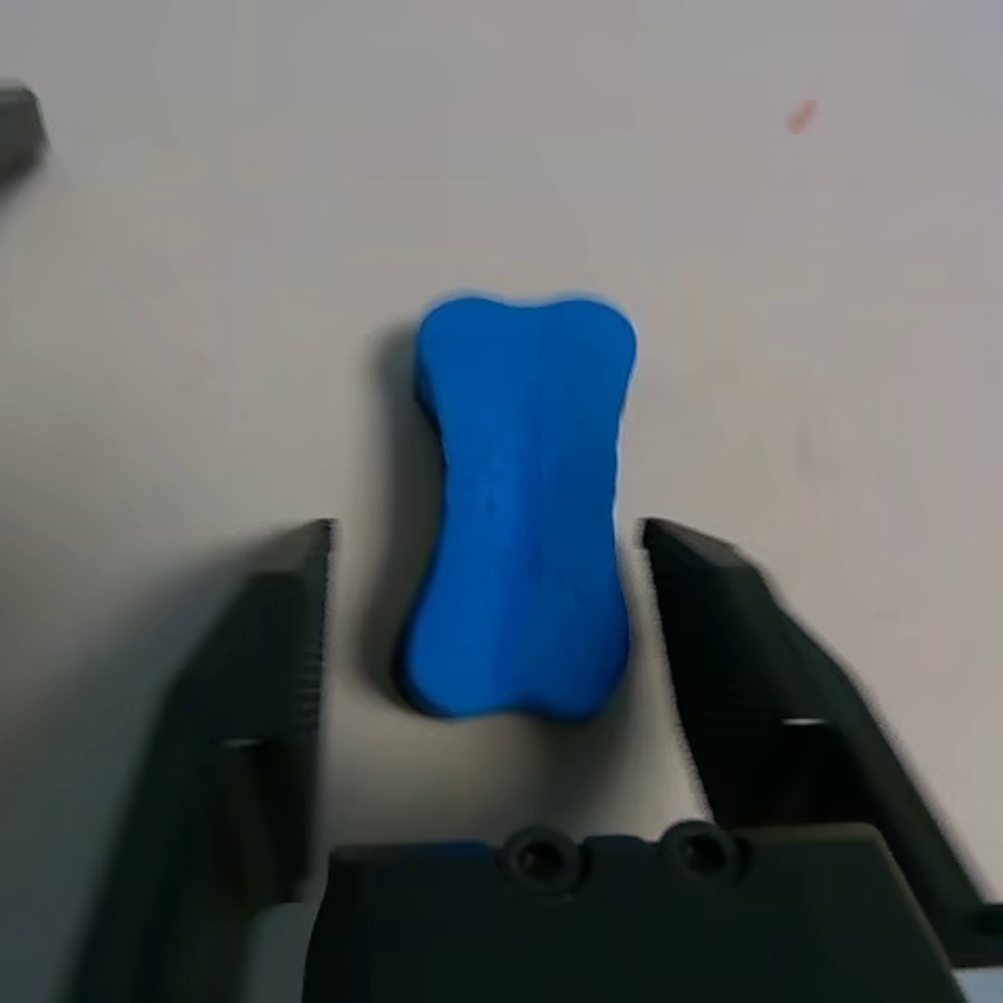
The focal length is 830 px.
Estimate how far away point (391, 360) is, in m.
0.158
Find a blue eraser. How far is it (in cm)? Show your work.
Position in the image: (521, 512)
Endpoints: (512, 710), (521, 303)
Apparent size = √((521 − 512)² + (710 − 303)²) = 407 px
Actual size ≈ 7.2 cm
Depth = focal length × actual size / apparent size = 830 × 7.2 / 407 = 14.7 cm
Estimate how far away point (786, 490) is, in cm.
16.4
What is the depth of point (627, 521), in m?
0.159
